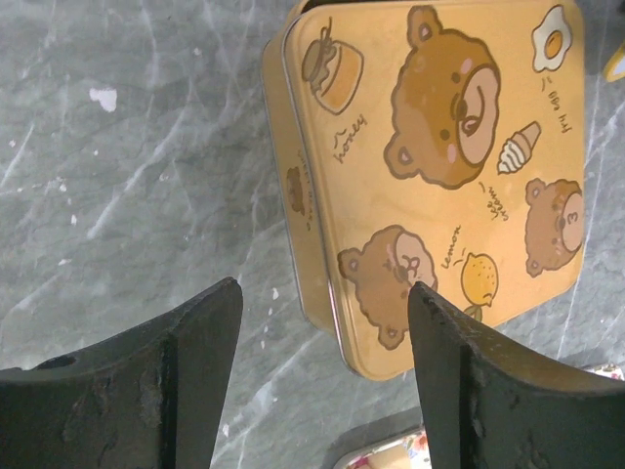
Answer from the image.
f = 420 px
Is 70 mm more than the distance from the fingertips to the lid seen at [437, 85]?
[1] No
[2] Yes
1
